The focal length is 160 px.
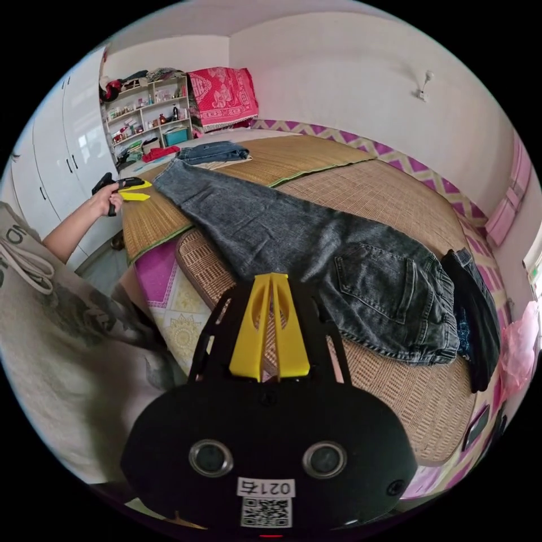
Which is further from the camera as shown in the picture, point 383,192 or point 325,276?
point 383,192

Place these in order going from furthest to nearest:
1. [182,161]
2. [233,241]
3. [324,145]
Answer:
[324,145], [182,161], [233,241]

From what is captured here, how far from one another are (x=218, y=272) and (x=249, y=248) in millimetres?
122

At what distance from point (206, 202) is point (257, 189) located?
25.0 cm

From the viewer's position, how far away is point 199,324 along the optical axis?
0.382 m

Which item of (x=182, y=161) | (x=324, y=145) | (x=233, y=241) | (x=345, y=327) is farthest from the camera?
(x=324, y=145)

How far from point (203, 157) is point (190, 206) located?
22.05 inches

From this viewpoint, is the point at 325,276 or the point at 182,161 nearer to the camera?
the point at 325,276

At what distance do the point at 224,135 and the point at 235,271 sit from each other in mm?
3210

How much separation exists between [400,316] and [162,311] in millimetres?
687

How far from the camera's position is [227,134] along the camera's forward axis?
7.463ft

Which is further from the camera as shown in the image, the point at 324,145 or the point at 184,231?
the point at 324,145

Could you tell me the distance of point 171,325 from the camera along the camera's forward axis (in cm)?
37.8

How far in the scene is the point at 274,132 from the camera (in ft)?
7.484

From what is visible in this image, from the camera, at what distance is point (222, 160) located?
930 millimetres

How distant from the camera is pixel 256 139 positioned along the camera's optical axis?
177.8 centimetres

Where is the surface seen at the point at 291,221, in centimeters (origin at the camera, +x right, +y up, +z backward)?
(7.2, 20.3, -58.4)

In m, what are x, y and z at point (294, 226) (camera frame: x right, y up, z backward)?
(0.082, 0.178, -0.568)

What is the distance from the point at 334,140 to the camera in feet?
6.663

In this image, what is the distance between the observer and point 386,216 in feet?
2.294

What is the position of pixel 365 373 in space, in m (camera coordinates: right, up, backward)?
(0.229, -0.243, -0.308)

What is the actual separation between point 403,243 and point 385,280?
20.5 centimetres

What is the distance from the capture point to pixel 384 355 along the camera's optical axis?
30.7 cm
